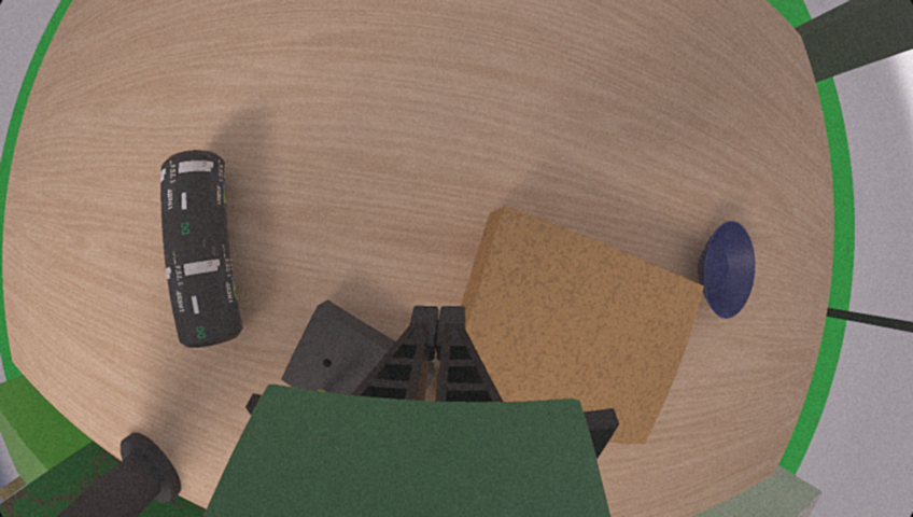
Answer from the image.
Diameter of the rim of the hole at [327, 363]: 0.6 centimeters
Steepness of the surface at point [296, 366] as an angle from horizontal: 0°
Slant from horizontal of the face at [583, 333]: 0°
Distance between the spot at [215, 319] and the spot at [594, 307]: 24.8 centimeters
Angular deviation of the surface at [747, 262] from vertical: 35°
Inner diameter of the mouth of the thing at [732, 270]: 8.8 centimeters
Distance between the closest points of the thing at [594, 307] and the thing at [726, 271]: 1.7 centimeters
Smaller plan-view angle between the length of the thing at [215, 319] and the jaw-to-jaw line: 82°
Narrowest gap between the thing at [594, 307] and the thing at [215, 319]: 14.6 centimeters
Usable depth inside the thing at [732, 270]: 2.4 centimeters
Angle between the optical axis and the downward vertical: 6°
